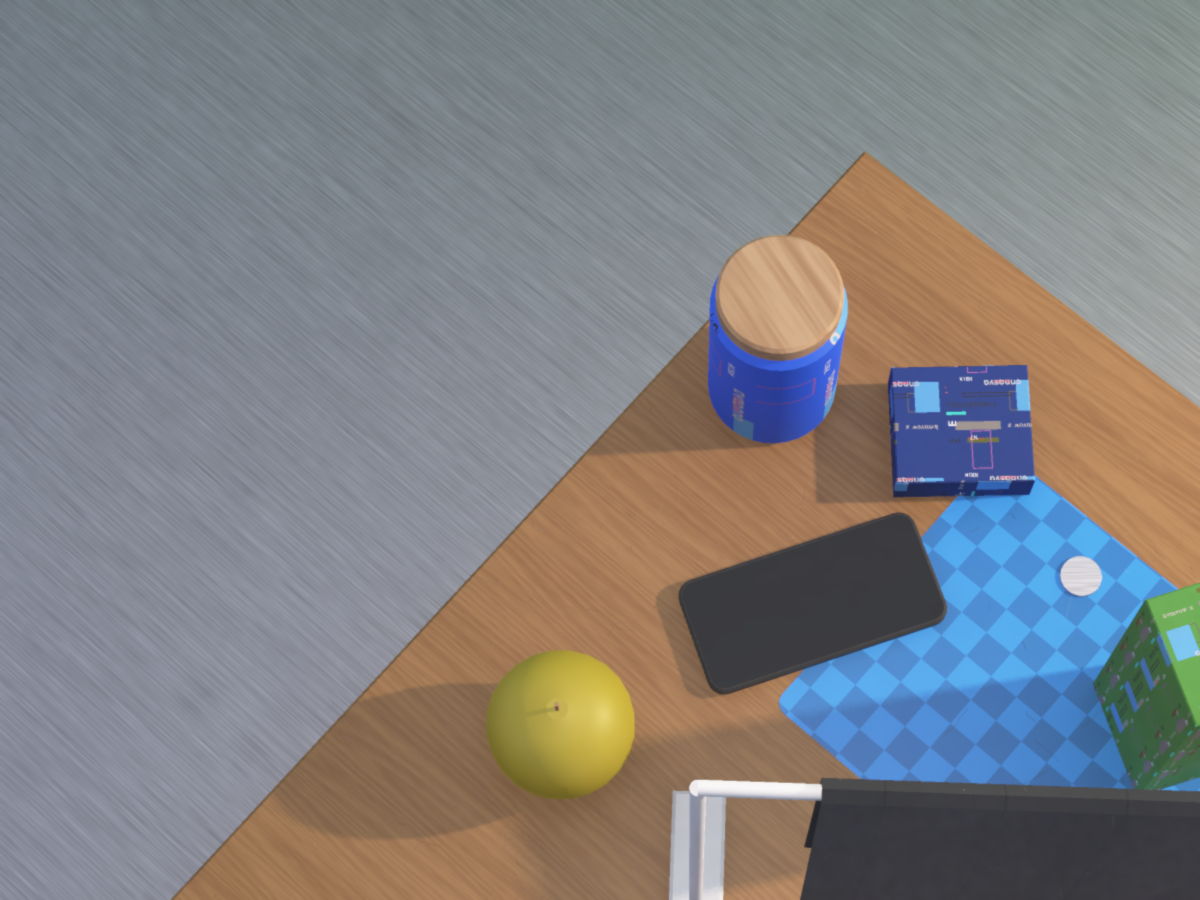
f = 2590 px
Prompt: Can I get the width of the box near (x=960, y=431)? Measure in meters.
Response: 0.08m.

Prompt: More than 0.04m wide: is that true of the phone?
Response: Yes.

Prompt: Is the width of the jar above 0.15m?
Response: No.

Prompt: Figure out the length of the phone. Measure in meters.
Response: 0.14m.

